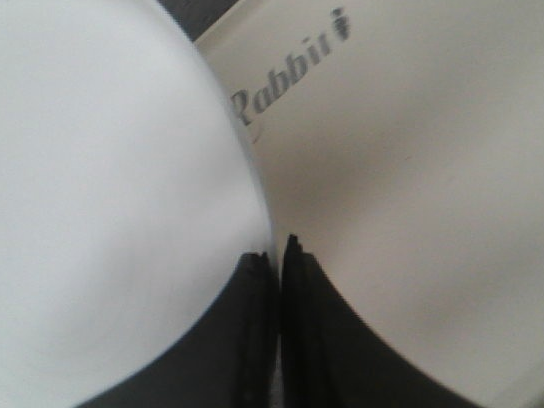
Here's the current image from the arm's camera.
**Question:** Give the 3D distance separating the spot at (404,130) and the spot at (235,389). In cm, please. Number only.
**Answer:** 21.5

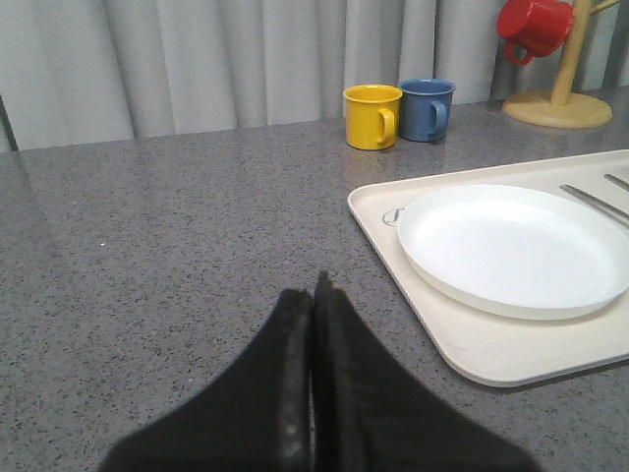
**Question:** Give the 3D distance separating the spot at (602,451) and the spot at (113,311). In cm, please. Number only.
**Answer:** 33.1

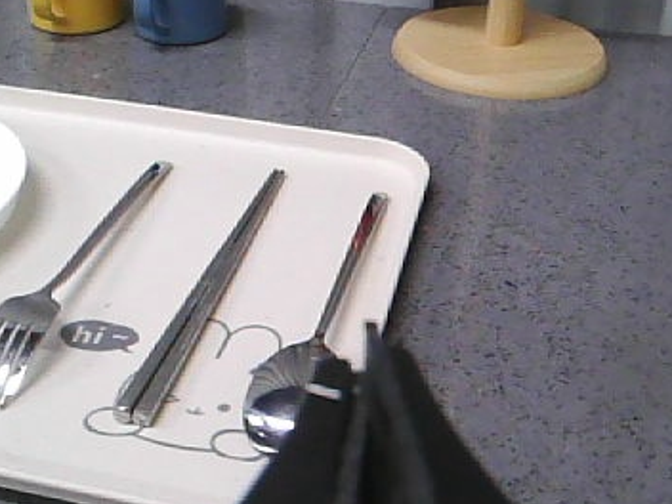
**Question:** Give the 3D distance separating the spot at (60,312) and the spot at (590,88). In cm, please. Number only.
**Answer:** 37.7

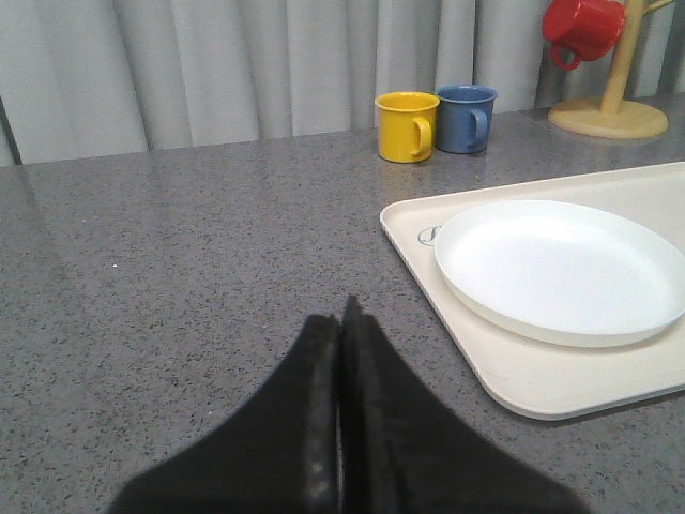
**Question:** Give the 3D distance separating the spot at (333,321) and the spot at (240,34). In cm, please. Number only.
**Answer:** 62.3

